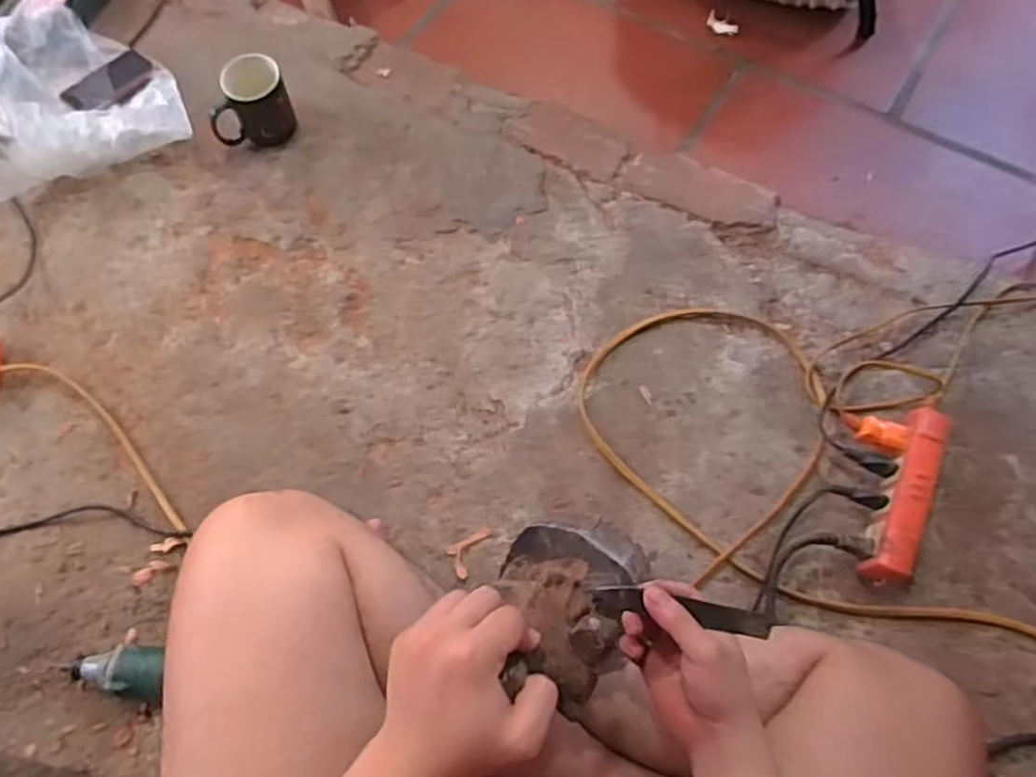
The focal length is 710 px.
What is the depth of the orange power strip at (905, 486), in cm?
76.3
